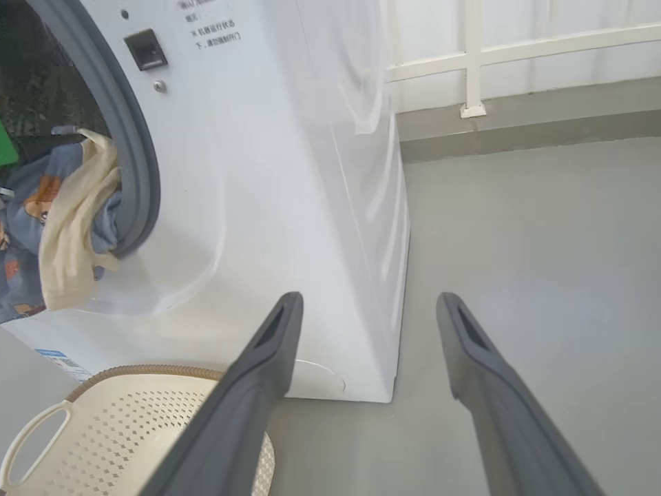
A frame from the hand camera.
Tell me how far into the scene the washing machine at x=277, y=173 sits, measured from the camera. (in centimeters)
23 centimeters
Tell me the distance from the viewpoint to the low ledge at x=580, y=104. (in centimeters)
86 centimeters
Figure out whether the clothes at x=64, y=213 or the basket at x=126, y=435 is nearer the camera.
The clothes
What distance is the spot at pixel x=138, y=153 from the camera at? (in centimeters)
26 centimeters
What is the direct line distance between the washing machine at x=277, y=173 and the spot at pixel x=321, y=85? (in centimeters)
7 centimeters
